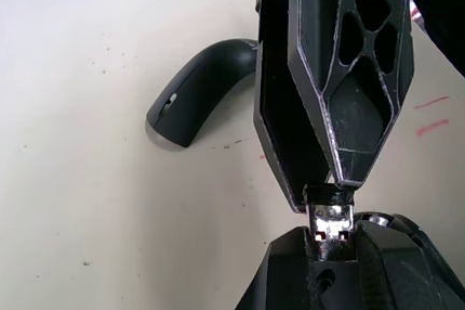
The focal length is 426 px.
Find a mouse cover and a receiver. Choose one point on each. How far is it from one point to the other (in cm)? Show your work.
Mouse cover: at (201, 88), depth ~ 29.4 cm
Receiver: at (328, 227), depth ~ 10.1 cm
Gap in the image plane ~ 10.9 cm
Depth gap = 29.4 - 10.1 = 19.3 cm
Straight-line distance = sqrt(gap in the image plane**2 + depth gap**2) = sqrt(10.9**2 + 19.3**2) = 22.2 cm
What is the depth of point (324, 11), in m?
0.095
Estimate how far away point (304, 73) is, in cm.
9.3
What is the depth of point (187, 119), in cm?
28.7
